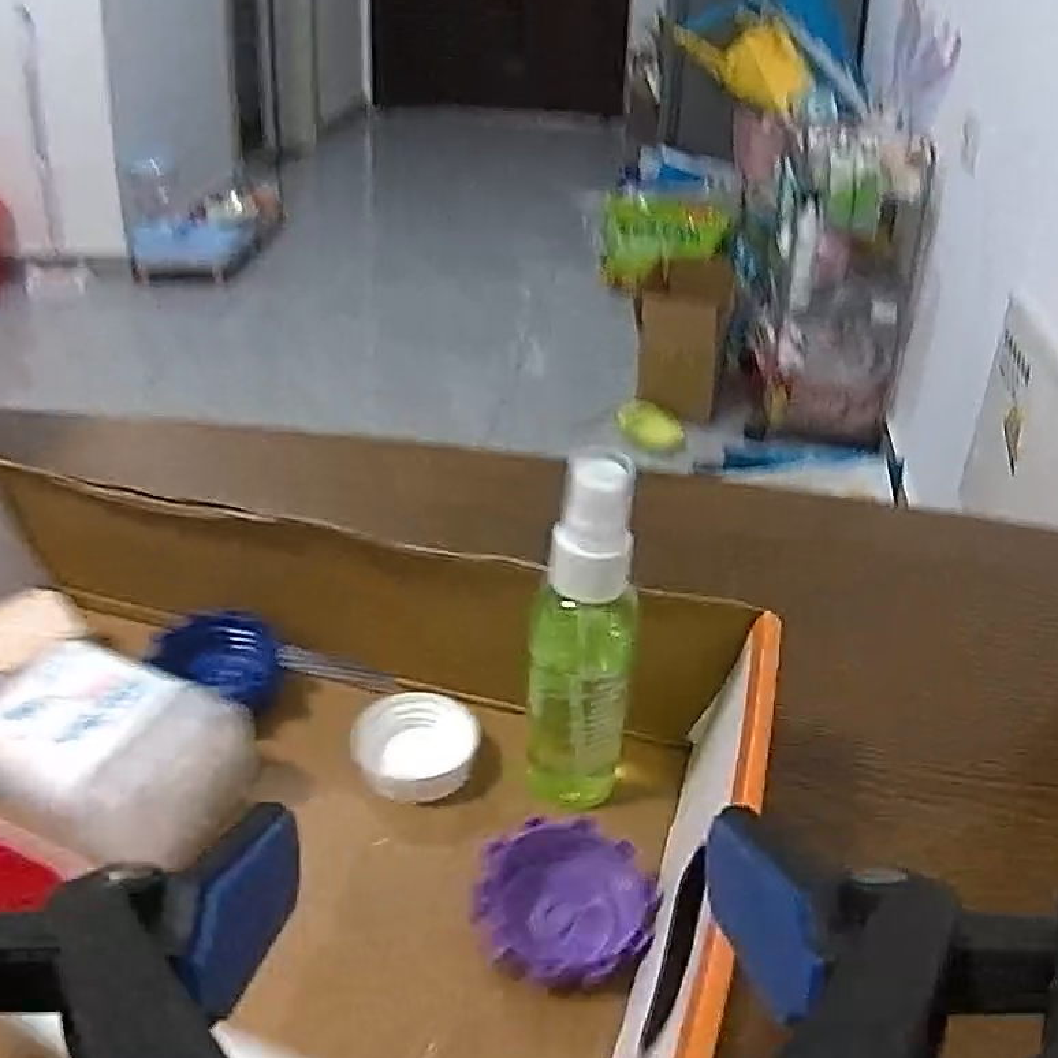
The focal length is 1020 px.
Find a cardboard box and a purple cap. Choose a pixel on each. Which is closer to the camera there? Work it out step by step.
Cardboard box: at (369, 557), depth ≈ 36.2 cm
Purple cap: at (567, 902), depth ≈ 29.4 cm
Comparison: 29.4 < 36.2
Closer to the camera: purple cap
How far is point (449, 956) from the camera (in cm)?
30.0
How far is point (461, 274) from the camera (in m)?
2.763
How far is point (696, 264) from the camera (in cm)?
219.1
